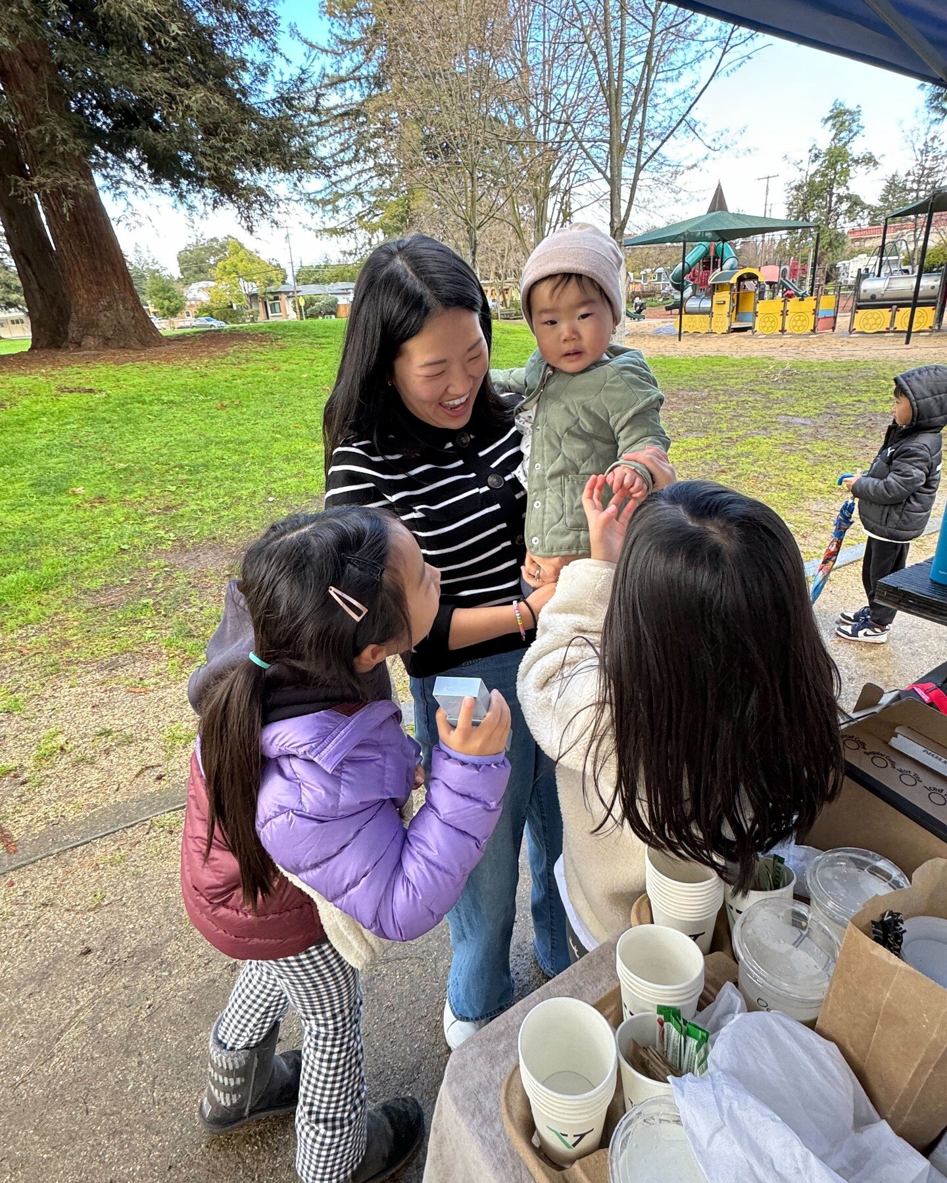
To pick up the plastic cup lid at 786,948, how wide is it across in centimetres? Round it. Just the number.
12
From this vantage point, how far off is the black boot at 248,1084 in centimetres? Round it. Just the number.
131
Estimate the distance between the camera and the plastic cup lid at 786,948. Measure in centimetres. Round it. Just the number.
88
